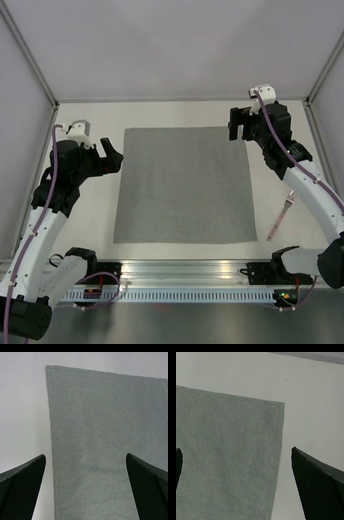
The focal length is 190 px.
the napkin at (204, 443) left/right from fingers ... 2.7 in to the left
estimated depth of the napkin at (204, 443) ... 16.6 in
